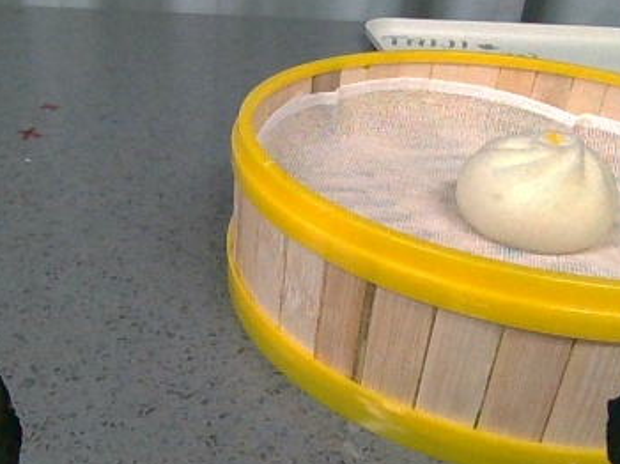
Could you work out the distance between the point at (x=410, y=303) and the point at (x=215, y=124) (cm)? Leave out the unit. 27.7
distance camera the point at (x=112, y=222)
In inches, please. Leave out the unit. 12.7
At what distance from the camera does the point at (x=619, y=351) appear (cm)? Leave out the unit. 18.5
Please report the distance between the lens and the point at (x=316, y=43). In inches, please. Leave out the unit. 25.6
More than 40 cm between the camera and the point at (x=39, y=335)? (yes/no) No.
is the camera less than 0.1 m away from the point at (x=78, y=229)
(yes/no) No.
